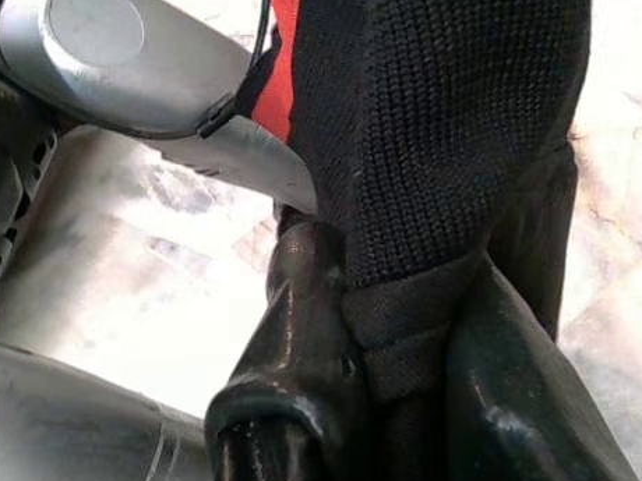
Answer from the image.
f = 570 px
What's the spatial distance between the spot at [76, 469] and the spot at [211, 174]?
A. 85 cm B. 19 cm C. 40 cm D. 183 cm

B

What distance separates the spot at [168, 290] from the camera?
A. 180 cm B. 337 cm C. 96 cm

C

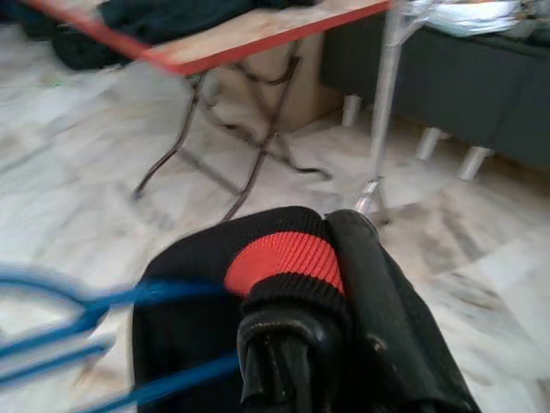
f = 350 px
What's the spatial distance between the spot at [299, 265] and the spot at [146, 30]?
A. 36 cm B. 55 cm C. 23 cm D. 15 cm

B

What distance separates the spot at [299, 265] from the camera?
A. 13 cm B. 7 cm

B

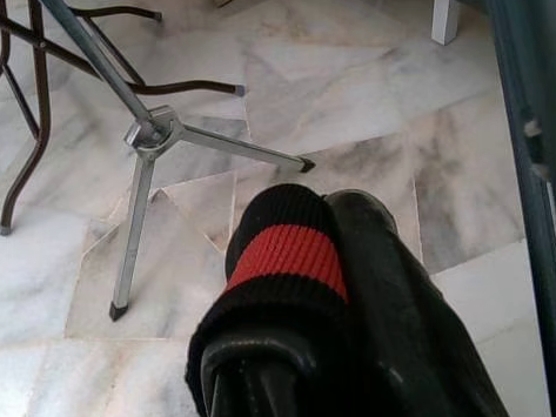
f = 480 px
What's the spatial distance between the spot at [463, 114] and the spot at [19, 93]?
A. 92 cm B. 184 cm C. 46 cm

A

What distance separates the spot at [47, 249] from the camera?
A. 60 cm B. 92 cm

B

